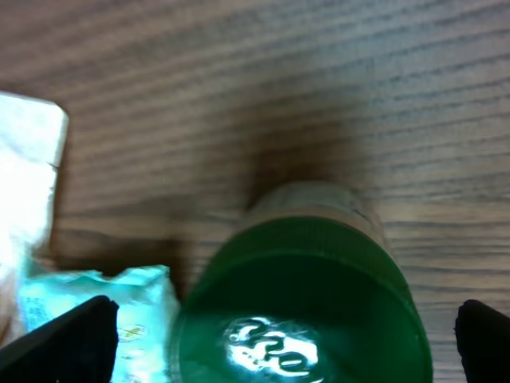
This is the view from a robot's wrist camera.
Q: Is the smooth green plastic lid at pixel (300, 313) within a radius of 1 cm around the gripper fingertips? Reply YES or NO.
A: NO
